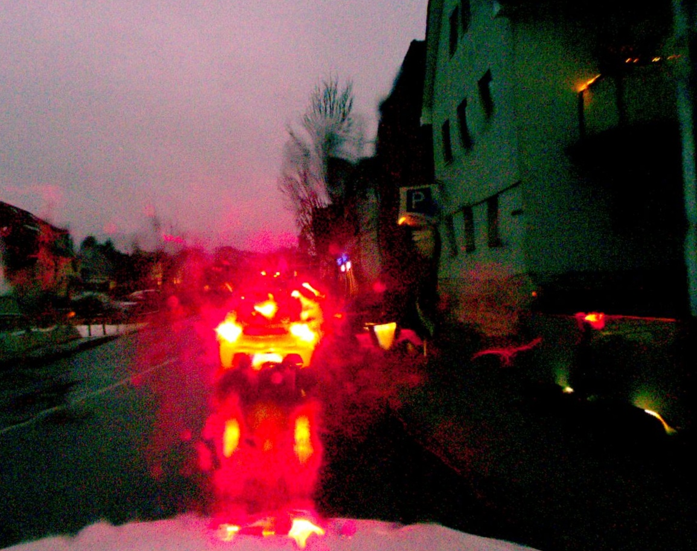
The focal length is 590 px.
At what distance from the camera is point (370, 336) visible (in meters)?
13.5

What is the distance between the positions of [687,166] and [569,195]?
4.83m

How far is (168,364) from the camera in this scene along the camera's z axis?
12.3 m

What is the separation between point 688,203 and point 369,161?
5.85m

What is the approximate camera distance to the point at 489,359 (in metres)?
11.7

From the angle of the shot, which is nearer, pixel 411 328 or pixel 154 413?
pixel 154 413

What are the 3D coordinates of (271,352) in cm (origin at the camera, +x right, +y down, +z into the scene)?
(-131, 126, 957)

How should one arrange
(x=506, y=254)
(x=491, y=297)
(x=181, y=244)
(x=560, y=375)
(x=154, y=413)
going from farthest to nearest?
(x=181, y=244) > (x=491, y=297) > (x=506, y=254) > (x=154, y=413) > (x=560, y=375)

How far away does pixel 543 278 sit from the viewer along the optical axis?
1286 cm

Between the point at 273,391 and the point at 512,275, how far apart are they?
6.76 m

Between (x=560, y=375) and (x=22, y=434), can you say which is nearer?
(x=22, y=434)

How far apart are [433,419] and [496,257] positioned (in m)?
8.62

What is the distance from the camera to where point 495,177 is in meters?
14.5

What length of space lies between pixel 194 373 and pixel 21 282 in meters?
47.9

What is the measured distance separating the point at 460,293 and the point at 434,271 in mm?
3471

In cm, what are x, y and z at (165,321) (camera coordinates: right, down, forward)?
(-916, 227, 2789)

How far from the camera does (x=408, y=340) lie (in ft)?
44.4

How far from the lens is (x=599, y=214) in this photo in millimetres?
13002

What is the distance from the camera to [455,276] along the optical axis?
61.9 feet

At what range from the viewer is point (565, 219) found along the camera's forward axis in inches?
510

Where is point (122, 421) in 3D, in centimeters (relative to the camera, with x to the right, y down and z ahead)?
(-277, 177, 675)

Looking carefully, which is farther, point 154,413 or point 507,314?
point 507,314

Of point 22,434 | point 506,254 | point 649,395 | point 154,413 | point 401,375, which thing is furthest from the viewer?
point 506,254
